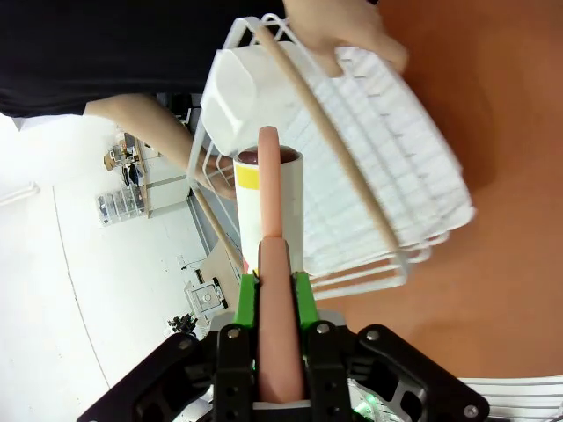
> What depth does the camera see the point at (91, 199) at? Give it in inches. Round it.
189
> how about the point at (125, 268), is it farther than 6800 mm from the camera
no
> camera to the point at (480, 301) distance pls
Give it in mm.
381
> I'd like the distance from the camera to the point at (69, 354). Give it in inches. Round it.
155
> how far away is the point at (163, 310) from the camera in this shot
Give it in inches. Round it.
190
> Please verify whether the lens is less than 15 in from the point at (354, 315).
no
